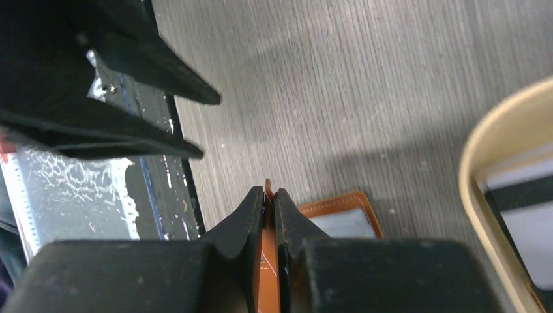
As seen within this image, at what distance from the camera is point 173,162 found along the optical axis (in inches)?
11.00

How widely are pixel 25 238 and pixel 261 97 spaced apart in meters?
0.657

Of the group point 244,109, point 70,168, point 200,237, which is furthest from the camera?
point 70,168

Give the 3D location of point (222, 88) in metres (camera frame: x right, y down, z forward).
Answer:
(-0.041, -0.058, 0.229)

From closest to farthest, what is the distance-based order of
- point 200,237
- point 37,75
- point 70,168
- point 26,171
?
point 200,237 → point 37,75 → point 70,168 → point 26,171

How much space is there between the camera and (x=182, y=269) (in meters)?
0.039

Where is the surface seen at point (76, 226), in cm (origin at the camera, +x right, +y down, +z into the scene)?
(-29.9, 10.1, 42.5)

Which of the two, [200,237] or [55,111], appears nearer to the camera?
[200,237]

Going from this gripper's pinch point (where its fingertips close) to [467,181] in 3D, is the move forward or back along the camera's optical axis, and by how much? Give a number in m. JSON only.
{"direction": "back", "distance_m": 0.037}

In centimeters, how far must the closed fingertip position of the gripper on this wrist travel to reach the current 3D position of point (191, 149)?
5.4

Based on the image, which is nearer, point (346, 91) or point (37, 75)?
point (37, 75)

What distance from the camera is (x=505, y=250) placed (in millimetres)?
127

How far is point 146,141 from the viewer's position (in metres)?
0.146

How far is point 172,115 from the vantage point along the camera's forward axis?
269mm

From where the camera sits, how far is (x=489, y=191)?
12.9 centimetres

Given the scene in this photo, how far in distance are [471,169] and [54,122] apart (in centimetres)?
17.7

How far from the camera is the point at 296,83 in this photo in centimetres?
19.2

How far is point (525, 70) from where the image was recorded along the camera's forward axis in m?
0.128

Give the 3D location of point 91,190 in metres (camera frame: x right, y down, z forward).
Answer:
(-0.246, 0.041, 0.379)

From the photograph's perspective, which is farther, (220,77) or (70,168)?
(70,168)

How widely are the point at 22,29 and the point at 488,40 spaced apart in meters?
0.206

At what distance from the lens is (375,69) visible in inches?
6.43

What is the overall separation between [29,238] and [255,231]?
690 mm

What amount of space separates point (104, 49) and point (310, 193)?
153 millimetres

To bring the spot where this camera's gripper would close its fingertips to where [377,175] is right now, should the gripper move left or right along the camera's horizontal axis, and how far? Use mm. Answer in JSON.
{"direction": "right", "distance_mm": 67}

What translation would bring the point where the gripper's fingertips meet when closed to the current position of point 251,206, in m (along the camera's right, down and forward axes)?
(-0.006, 0.000, -0.037)

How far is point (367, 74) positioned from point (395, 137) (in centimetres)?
4.1
